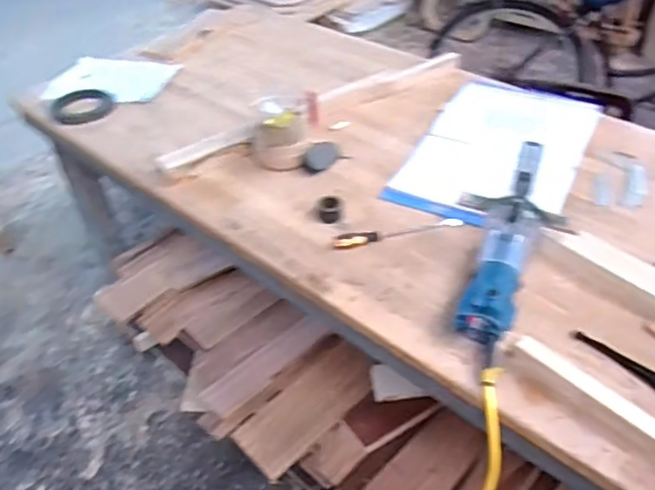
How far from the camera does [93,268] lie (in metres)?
2.016

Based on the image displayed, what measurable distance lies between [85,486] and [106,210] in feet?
2.333

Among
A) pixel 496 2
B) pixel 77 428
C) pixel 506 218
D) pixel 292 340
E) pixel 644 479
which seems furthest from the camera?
pixel 496 2

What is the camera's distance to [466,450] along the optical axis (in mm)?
1077

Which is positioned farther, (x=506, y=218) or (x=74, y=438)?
(x=74, y=438)

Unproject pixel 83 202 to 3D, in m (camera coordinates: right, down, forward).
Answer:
(-0.643, -0.112, 1.564)

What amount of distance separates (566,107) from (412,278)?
612 millimetres

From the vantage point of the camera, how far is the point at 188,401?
1.449 m

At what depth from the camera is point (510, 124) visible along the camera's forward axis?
1231 mm

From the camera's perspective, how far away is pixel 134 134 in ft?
4.403

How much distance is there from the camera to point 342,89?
4.411 feet

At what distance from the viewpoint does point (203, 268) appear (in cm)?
146.3

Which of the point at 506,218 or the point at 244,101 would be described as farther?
the point at 244,101

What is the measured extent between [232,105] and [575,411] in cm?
102.3

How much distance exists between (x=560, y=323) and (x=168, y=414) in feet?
3.824

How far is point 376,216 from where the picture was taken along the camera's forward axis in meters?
1.063

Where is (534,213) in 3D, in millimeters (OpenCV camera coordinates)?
(317, -49, 908)

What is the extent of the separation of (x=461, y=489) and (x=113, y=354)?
118.9 centimetres

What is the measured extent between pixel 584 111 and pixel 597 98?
1037 millimetres

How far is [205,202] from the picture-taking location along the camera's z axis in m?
1.114

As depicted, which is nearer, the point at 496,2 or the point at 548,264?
the point at 548,264

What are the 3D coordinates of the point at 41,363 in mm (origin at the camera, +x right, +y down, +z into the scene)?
(-864, 358, 1793)

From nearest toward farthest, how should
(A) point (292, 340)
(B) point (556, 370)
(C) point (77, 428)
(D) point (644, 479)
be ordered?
(D) point (644, 479)
(B) point (556, 370)
(A) point (292, 340)
(C) point (77, 428)
